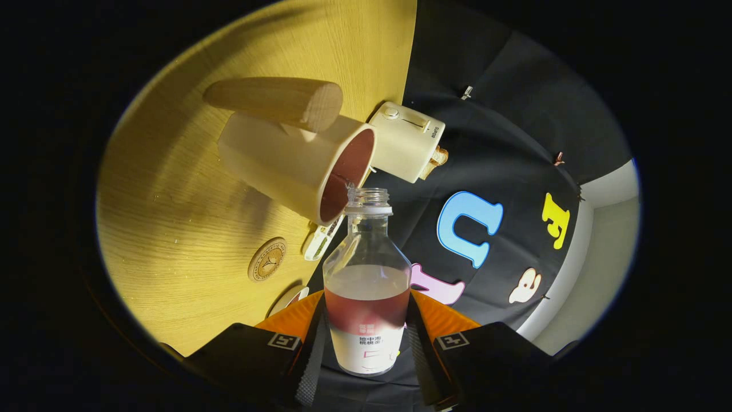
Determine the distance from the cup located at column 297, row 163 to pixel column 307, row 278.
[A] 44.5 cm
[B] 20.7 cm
A
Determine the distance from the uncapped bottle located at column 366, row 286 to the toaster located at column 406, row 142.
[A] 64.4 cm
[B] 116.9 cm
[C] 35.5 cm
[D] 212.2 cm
C
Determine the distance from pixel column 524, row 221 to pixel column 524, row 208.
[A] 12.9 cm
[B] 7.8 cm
B
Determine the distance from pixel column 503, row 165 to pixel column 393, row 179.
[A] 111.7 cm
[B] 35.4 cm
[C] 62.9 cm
C
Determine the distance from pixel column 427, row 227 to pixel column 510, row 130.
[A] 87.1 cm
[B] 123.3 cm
A
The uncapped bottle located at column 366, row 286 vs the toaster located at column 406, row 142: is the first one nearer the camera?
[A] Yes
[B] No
A
